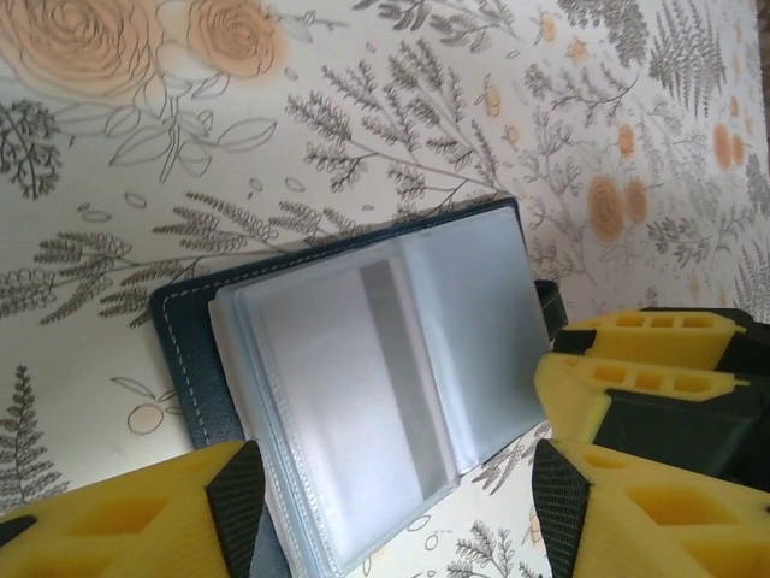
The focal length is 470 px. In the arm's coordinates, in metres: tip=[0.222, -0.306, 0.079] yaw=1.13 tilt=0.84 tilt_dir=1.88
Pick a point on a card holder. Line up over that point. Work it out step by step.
Card holder: at (193, 349)
Going straight down, the gripper lands at: (283, 422)
Gap right in the image ≈ -0.024 m
Gap up in the image ≈ 0.022 m
Image right, in the arm's axes = (cos(yaw), sin(yaw)) = (cos(1.13), sin(1.13)) = (0.427, 0.904)
Image up, in the arm's axes = (-sin(yaw), cos(yaw)) = (-0.904, 0.427)
Move = gap right * image right + gap up * image up = -0.024 * (0.427, 0.904) + 0.022 * (-0.904, 0.427) = (-0.030, -0.012) m
Target = tip + move = (0.222, -0.306) + (-0.030, -0.012) = (0.192, -0.318) m
Distance to move = sqrt((-0.030)^2 + (-0.012)^2) = 0.032 m
Already lined up (within 0.02 m)? 0.032 >= 0.02, so no
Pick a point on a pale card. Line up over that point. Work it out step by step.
Pale card: at (337, 385)
Going straight down, the gripper lands at: (283, 422)
Gap right in the image ≈ 0.018 m
Gap up in the image ≈ 0.009 m
Image right, in the arm's axes = (cos(yaw), sin(yaw)) = (cos(1.13), sin(1.13)) = (0.427, 0.904)
Image up, in the arm's axes = (-sin(yaw), cos(yaw)) = (-0.904, 0.427)
Move = gap right * image right + gap up * image up = 0.018 * (0.427, 0.904) + 0.009 * (-0.904, 0.427) = (0.000, 0.020) m
Target = tip + move = (0.222, -0.306) + (0.000, 0.020) = (0.222, -0.286) m
Distance to move = sqrt(0.000^2 + 0.020^2) = 0.02000 m
Already lined up (within 0.02 m)? 0.02000 >= 0.02, so no
